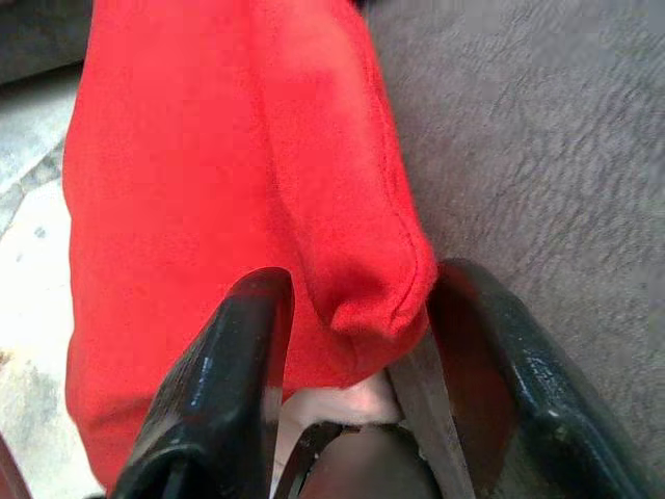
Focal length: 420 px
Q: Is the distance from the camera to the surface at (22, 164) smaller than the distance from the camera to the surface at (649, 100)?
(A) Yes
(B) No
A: (B) No
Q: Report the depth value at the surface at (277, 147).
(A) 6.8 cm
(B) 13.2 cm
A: (B) 13.2 cm
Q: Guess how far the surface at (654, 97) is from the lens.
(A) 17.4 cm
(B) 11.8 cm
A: (B) 11.8 cm
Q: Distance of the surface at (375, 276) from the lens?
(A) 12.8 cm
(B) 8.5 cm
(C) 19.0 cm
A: (B) 8.5 cm
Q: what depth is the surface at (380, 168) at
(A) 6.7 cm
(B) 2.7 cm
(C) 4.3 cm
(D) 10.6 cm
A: (D) 10.6 cm
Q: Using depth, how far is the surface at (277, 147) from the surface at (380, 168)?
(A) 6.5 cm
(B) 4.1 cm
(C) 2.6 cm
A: (B) 4.1 cm
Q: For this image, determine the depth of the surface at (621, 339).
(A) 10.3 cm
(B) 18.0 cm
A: (A) 10.3 cm
